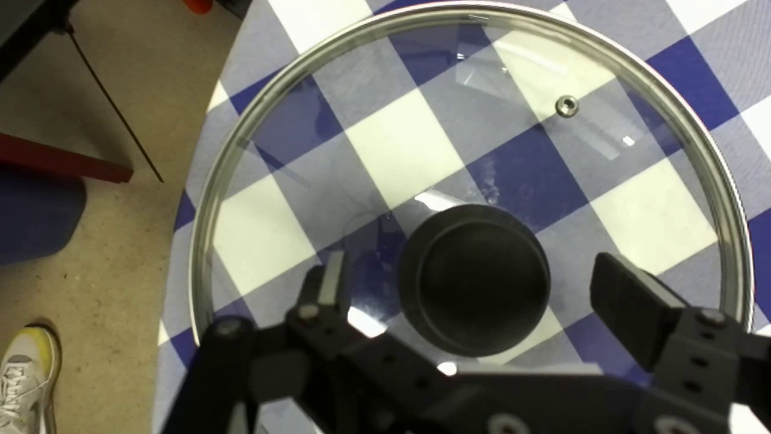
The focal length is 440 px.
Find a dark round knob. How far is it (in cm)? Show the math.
Pixel: (472, 264)
Endpoints: (474, 204), (474, 356)
Size in the image = 356 − 204 = 152 px
Real size ≈ 5.5 cm
Distance = focal length × real size ÷ size in the image = 440 × 5.5 ÷ 152 = 15.9 cm
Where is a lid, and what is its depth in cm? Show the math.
Pixel: (467, 107)
Endpoints: (211, 173), (738, 199)
Size in the image = √((738 − 211)² + (199 − 173)²) = 528 px
Real size ≈ 24.1 cm
Distance = focal length × real size ÷ size in the image = 440 × 24.1 ÷ 528 = 20.1 cm
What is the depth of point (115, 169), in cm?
89.8
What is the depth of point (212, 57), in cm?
93.3
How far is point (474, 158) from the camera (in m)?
0.208
